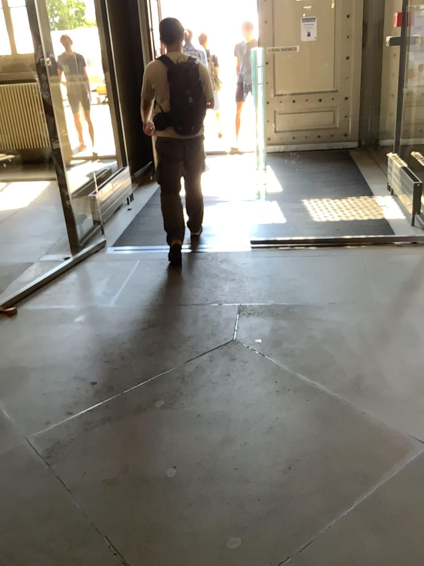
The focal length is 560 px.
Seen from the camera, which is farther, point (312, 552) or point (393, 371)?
point (393, 371)

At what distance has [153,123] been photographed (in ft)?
14.4

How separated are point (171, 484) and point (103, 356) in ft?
3.64

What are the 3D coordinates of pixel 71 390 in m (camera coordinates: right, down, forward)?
(-0.72, 0.55, 2.89)

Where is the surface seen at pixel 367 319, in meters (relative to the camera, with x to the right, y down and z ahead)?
(0.93, 0.22, 3.35)

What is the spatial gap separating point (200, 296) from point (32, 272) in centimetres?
142

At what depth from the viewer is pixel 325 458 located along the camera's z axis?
7.58 ft

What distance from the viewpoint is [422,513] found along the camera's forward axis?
2.02 m

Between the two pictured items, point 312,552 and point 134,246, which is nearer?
point 312,552

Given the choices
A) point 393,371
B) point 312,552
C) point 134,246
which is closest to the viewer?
point 312,552

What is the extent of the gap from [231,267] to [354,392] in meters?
1.75

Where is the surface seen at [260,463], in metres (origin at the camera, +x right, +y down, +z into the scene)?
(0.20, 0.74, 2.32)

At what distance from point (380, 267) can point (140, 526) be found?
2694 millimetres

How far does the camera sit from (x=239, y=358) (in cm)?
306

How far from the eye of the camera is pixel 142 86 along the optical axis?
14.5ft

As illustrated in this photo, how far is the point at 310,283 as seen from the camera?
388 centimetres

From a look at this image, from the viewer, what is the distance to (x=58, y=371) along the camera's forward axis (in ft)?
10.0

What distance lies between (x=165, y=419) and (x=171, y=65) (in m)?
2.71

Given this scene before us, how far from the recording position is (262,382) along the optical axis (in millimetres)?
2844

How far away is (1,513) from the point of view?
7.12 ft

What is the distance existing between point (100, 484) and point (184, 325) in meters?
1.34

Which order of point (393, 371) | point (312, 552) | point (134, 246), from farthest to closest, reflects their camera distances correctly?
point (134, 246)
point (393, 371)
point (312, 552)
